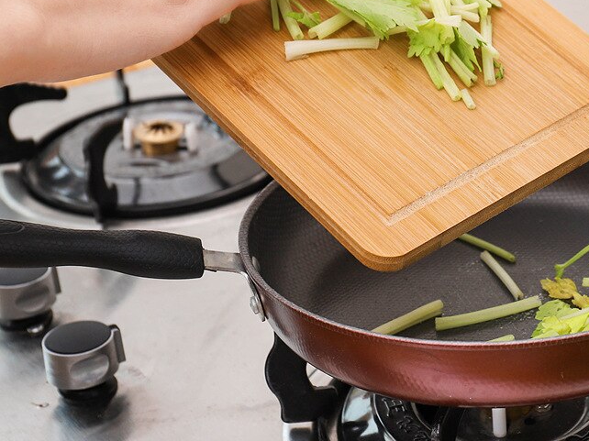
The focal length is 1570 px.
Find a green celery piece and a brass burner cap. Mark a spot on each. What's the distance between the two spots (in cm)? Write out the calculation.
Green celery piece: at (487, 314), depth ≈ 85.5 cm
Brass burner cap: at (159, 137), depth ≈ 108.7 cm
Offset in the image plane ≈ 22.6 cm
Depth offset = 108.7 - 85.5 = 23.2 cm
Distance = √(offset in the image plane² + depth offset²) = √(22.6² + 23.2²) = 32.4 cm
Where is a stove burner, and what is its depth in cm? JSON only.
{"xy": [144, 162], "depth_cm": 108.4}
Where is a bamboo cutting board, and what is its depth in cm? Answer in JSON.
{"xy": [389, 98], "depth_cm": 84.7}
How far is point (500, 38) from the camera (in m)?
0.90
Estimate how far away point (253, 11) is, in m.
0.90
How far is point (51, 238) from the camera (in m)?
0.80
